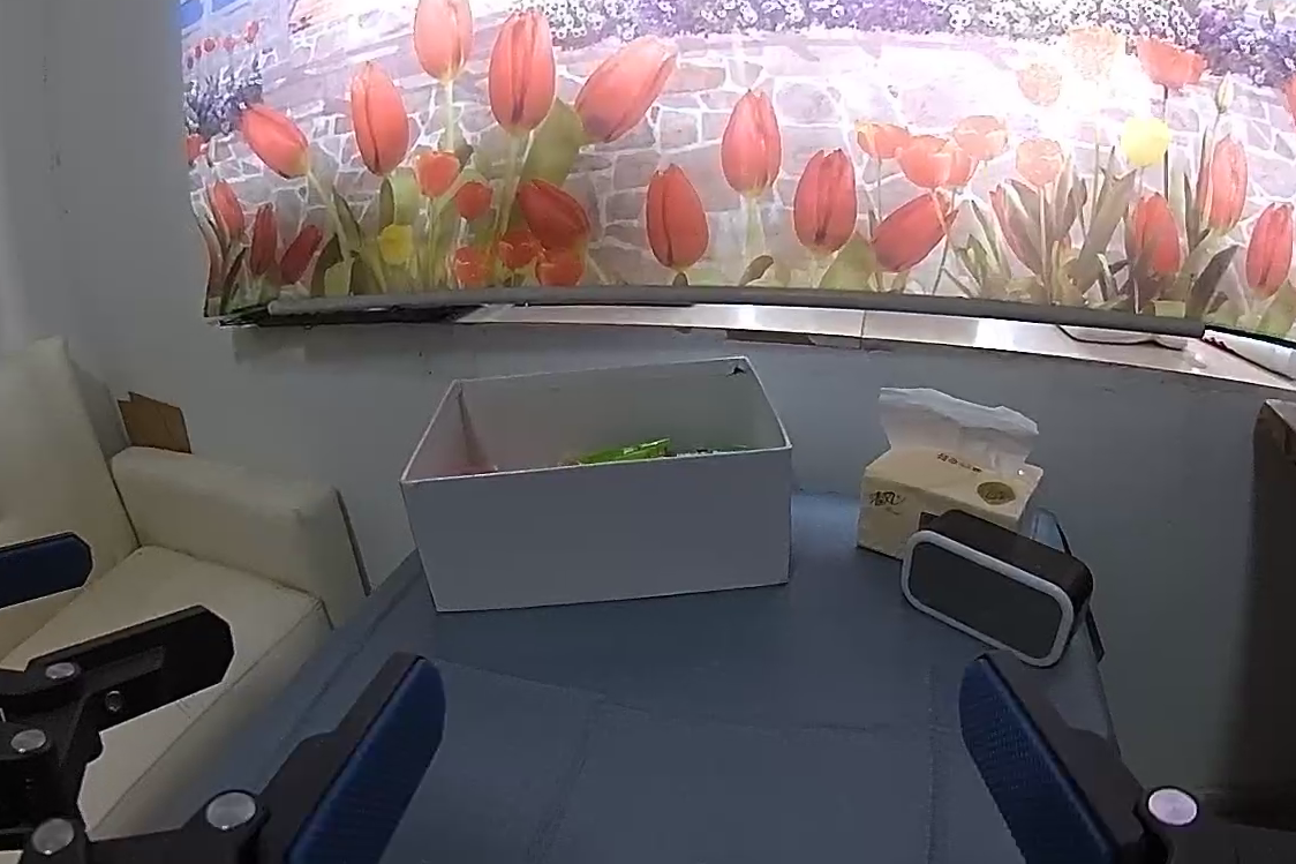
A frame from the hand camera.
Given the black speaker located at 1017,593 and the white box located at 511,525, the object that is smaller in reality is the black speaker.
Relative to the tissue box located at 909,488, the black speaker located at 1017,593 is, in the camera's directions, 52 millimetres to the right, 69 millimetres down and 96 millimetres back.
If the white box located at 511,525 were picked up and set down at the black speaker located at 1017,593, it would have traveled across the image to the right.
